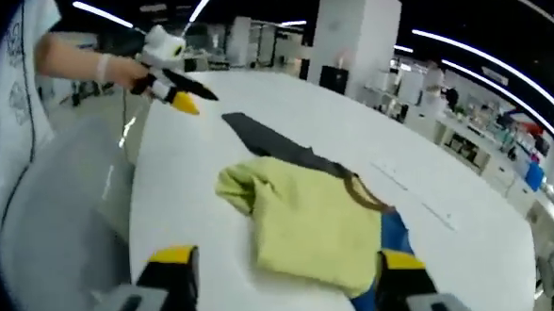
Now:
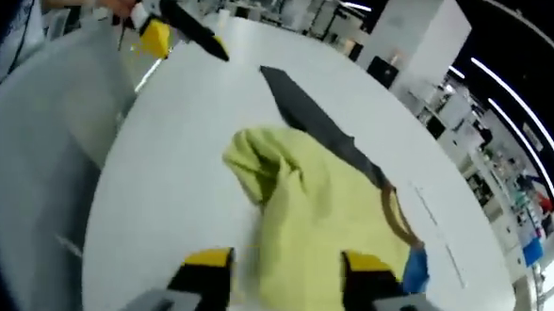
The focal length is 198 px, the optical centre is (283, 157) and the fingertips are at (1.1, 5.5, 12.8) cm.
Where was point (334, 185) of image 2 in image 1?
[301, 186]
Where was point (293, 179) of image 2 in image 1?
[267, 190]
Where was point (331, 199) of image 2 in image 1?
[300, 196]
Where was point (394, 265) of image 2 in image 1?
[369, 229]
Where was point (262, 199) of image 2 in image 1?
[250, 210]
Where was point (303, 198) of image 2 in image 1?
[278, 201]
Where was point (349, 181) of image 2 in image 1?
[313, 180]
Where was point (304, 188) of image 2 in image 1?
[277, 194]
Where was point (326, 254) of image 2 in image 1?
[308, 234]
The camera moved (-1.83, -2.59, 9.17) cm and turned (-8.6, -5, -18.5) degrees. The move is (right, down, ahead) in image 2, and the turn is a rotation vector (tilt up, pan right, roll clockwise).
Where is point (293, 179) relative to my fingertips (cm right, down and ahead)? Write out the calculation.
In image 1: (267, 190)
Lens distortion: small
Without the rotation = (267, 190) rotated by (8.6, 5, 18.5) degrees = (279, 156)
Disparity in y = 156 − 179 = -23 px
Pixels from centre = 156 − 157 = -1 px
Depth = (focal length × move down − pixels from centre × move ahead) / disparity = (198 × (-2.59) − (-1) × 9.17) / (-23) = (-512.82 − (-9.17)) / (-23) = -503.65 / (-23) = 21.9 cm
Right of the camera = (x − centre x) × depth / focal length = (293 − 283) × 21.9 / 198 = 1.1 cm
Down from the camera = (y − centre y) × depth / focal length = (179 − 157) × 21.9 / 198 = 2.4 cm
From the fingertips = (right, down, depth) − fingertips = (1.1, 2.4, 21.9) − (1.1, 5.5, 12.8) = (0.0, -3.1, 9.1) cm
Is that point where the fingertips would close? no
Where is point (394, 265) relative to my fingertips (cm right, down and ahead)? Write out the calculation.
In image 1: (369, 229)
Lens distortion: too large to triangulate
Estimated depth ≈ 20.3 cm
Right of the camera ≈ 14.6 cm
Down from the camera ≈ 14.2 cm
From the fingertips = (right, down, depth) − fingertips = (14.6, 14.2, 20.3) − (1.1, 5.5, 12.8) = (13.5, 8.7, 7.5) cm
Is that point where the fingertips would close? no
